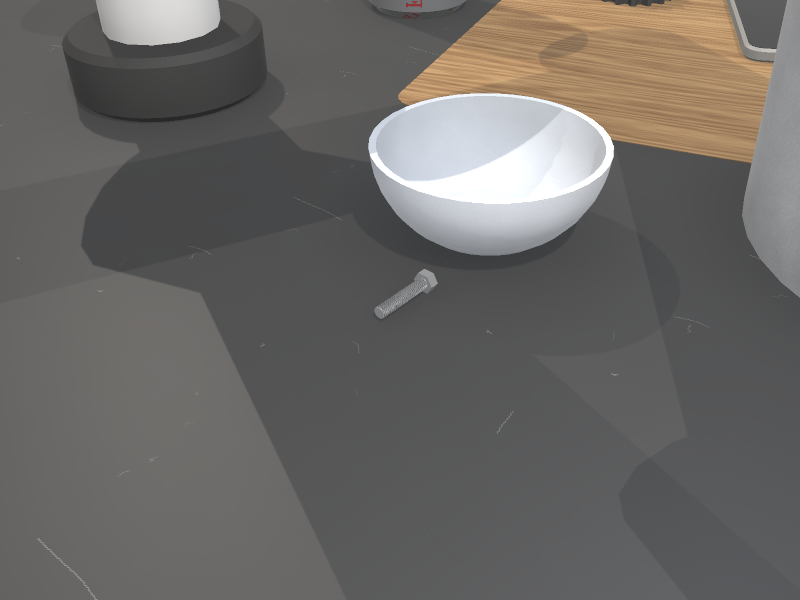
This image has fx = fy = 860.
Quick one: depth of the spot at pixel (387, 597)?

0.224 m.

How far is the spot at pixel (754, 194) from me, looking through this camera?

0.351 m.

What depth does the camera see the bowl seen at (490, 166) at?

0.390 m.

Give the depth of the bolt seen at (406, 294) relative to the camera.

0.322 m.

